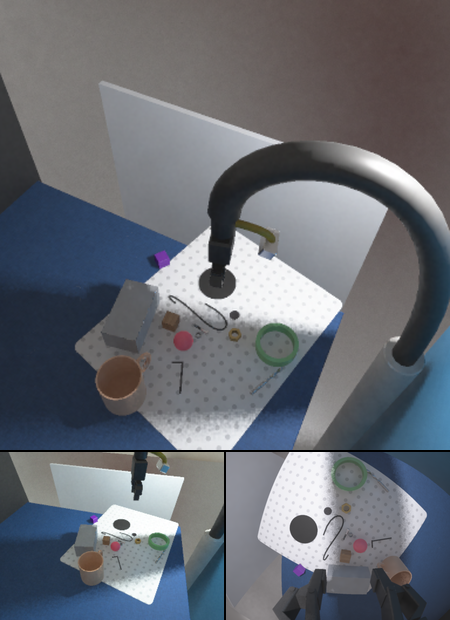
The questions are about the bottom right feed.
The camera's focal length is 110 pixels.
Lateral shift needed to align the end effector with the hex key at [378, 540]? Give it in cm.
right 11.6
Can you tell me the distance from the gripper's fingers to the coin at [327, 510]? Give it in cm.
24.3
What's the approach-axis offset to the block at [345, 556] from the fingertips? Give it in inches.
8.2
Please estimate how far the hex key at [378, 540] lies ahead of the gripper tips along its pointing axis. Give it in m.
0.232
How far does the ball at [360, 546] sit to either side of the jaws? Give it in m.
right 0.048
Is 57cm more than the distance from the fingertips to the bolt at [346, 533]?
yes
